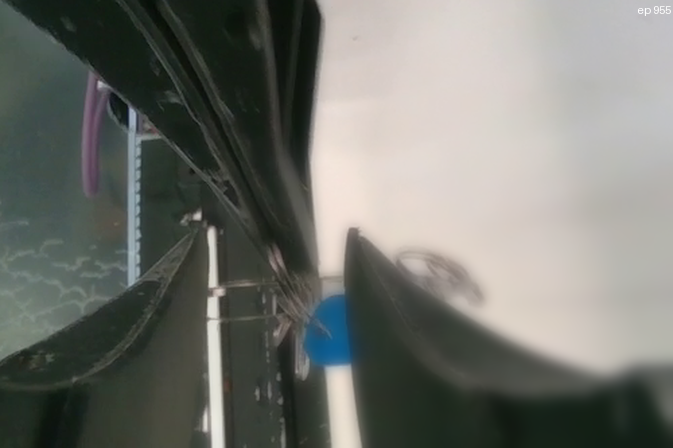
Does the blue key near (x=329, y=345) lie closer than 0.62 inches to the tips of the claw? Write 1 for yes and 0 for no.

0

